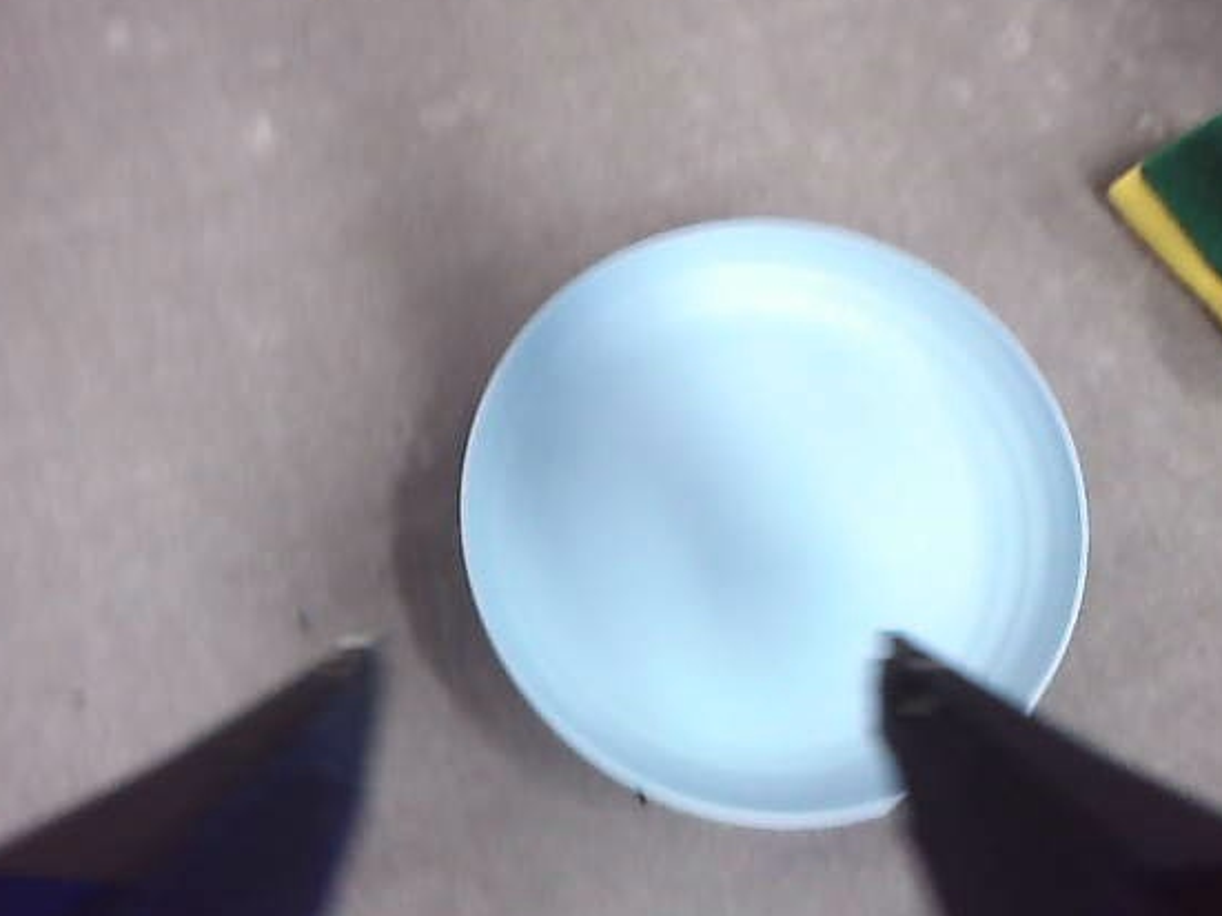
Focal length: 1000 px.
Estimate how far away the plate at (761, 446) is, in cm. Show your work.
Actual span ≈ 20.4 cm
Opposite edges: (524, 695), (1012, 337)
Apparent span = sqrt((1012 - 524)^2 + (695 - 337)^2) = 605 px
Distance from the camera = focal length * actual span / apparent span = 1000 * 20.4 / 605 = 33.7 cm
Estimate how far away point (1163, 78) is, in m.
0.42
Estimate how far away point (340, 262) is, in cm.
38.7
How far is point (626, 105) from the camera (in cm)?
41.5
